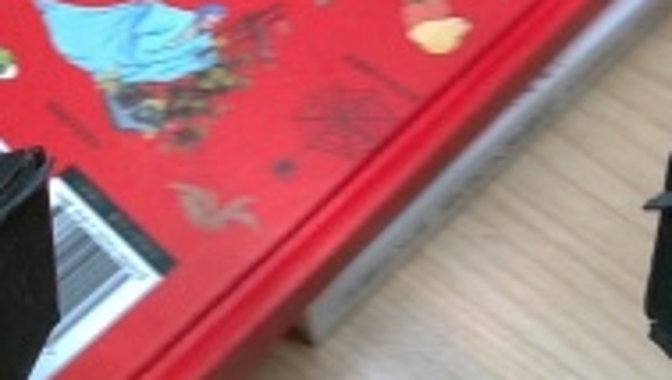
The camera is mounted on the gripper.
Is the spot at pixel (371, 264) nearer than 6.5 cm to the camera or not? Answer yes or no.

No.

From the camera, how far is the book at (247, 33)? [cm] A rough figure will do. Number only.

17

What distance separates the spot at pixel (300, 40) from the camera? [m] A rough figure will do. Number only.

0.17

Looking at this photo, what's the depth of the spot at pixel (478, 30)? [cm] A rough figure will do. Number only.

16

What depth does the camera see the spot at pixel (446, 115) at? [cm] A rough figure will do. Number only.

15

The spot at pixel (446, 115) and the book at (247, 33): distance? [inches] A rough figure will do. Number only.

2

